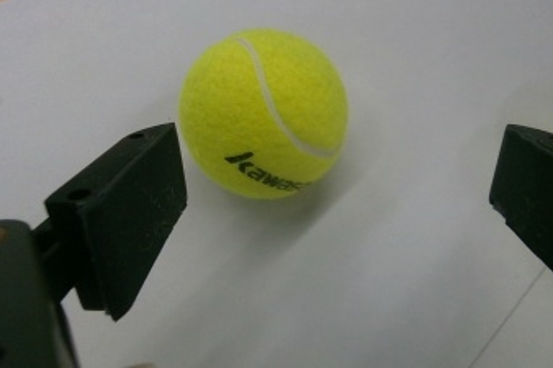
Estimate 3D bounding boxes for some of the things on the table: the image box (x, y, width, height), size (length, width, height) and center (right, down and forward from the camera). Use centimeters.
1. yellow tennis ball: [178, 29, 170, 169], [5.7, 5.0, 6.4], [-0.4, -1.8, 14.2] cm

